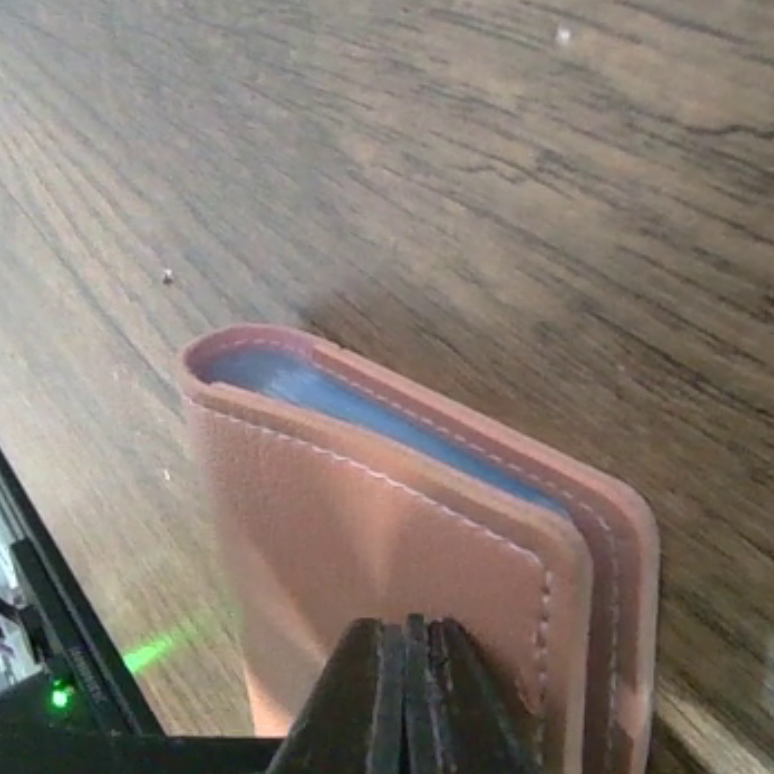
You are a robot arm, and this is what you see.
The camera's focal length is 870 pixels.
Input: Give me the side offset to the card holder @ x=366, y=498, measured from the fingertips. Measure in cm.
Output: 0.4 cm left, more or less.
Input: Please report the distance between the lens and the card holder. Measure in cm.
Output: It's 10.0 cm away.
